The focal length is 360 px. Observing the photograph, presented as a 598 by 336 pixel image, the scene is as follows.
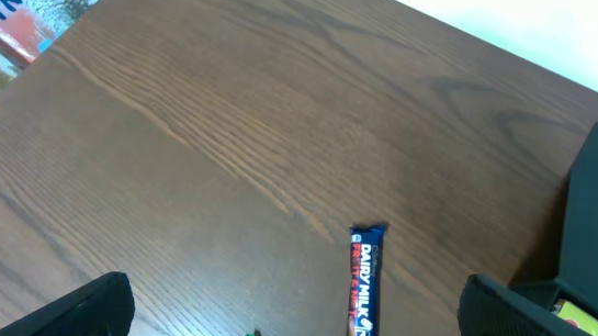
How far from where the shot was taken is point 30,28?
720 mm

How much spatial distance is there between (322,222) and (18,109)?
45.2 cm

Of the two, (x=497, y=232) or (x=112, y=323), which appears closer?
(x=112, y=323)

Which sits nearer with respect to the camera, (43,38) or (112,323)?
(112,323)

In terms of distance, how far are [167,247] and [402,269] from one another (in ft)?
0.88

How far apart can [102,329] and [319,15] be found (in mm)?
518

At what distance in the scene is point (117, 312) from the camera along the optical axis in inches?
3.50

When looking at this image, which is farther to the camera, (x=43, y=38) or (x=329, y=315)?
(x=43, y=38)

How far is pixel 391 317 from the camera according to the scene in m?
0.38

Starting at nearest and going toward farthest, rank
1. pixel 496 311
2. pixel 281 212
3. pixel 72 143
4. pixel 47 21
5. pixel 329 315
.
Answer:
1. pixel 496 311
2. pixel 329 315
3. pixel 281 212
4. pixel 72 143
5. pixel 47 21

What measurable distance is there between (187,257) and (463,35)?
0.47m

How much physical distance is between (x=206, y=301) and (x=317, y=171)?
0.20 meters

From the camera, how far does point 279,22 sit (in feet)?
1.71

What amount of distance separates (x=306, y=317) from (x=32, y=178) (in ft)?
1.28

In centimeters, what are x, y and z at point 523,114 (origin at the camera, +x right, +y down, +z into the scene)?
(28.5, -6.8, 45.4)

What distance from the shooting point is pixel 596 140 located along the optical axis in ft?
1.44

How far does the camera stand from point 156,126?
46.9cm

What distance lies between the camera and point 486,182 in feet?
1.39

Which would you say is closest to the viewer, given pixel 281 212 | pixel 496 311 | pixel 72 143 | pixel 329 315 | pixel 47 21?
pixel 496 311

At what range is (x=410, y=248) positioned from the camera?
0.40 metres

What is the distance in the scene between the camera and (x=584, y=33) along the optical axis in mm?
423

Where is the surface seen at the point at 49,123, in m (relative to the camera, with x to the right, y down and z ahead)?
(-0.342, -0.061, 0.478)

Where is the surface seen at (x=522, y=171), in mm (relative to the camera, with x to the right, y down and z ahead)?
(267, 5, 428)
